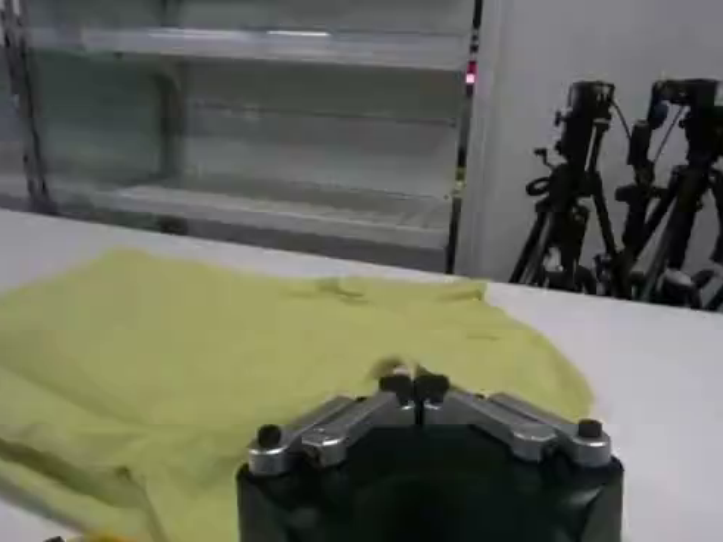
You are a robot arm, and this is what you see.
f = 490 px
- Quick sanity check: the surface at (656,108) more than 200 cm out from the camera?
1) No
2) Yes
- 1
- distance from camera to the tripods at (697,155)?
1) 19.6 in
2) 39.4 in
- 2
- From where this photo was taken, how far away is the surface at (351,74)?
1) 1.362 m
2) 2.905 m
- 1
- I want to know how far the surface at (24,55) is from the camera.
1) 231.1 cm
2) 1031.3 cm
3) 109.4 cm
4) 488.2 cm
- 3
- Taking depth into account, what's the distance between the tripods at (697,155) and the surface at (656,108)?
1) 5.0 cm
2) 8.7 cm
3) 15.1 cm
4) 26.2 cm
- 3
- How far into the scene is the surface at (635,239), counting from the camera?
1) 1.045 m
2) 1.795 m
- 1
